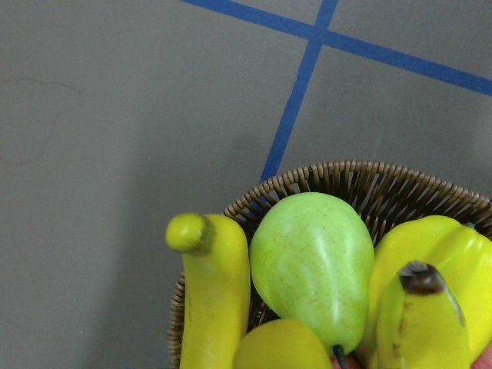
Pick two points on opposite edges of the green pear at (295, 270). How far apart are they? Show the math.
Real size ≈ 6.5 cm
Edge pixels: (251, 265), (369, 279)
Size in pixels = √((369 − 251)² + (279 − 265)²) = 119 px
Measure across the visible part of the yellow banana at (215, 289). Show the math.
Real size ≈ 3.6 cm
Edge pixels: (186, 293), (250, 286)
Size in pixels = √((250 − 186)² + (293 − 286)²) = 64 px
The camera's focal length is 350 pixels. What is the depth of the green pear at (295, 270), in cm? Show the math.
Depth = focal length × real size ÷ size in pixels = 350 × 6.5 ÷ 119 = 19.1 cm
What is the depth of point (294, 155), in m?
0.256
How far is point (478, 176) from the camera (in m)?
0.243
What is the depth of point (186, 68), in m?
0.260
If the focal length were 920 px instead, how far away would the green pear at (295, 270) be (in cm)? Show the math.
Depth = focal length × real size ÷ size in pixels = 920 × 6.5 ÷ 119 = 50.3 cm
